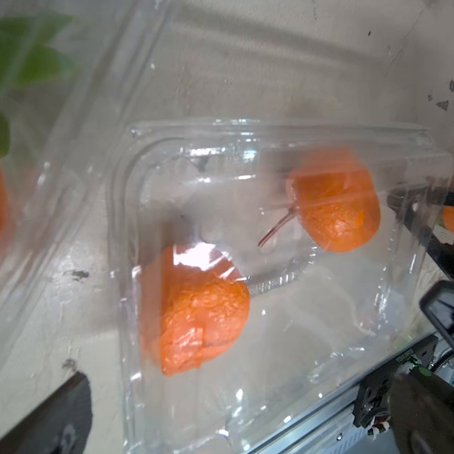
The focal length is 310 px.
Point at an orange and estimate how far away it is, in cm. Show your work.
Location: (200, 294)
Opposite edges: (161, 253), (218, 356)
Apparent size = sqrt((218 - 161)**2 + (356 - 253)**2) = 118 px
Physical size ~ 5.4 cm
Distance from the camera = focal length * physical size / apparent size = 310 * 5.4 / 118 = 14.2 cm
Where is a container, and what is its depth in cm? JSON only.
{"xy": [206, 184], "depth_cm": 15.4}
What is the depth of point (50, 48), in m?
0.10
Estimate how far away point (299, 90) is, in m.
0.18
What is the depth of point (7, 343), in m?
0.13
